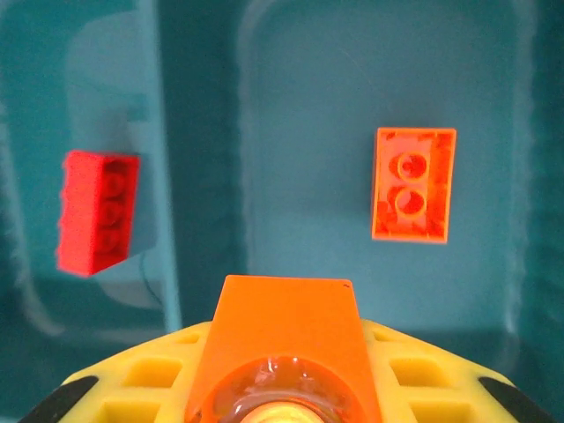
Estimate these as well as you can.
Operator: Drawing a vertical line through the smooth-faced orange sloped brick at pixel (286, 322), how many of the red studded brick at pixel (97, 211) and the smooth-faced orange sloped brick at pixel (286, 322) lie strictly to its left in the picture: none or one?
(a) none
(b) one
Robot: b
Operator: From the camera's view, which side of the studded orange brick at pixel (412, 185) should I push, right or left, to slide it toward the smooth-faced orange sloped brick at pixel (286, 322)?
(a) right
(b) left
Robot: a
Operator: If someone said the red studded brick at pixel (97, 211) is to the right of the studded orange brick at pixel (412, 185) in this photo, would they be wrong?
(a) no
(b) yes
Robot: b
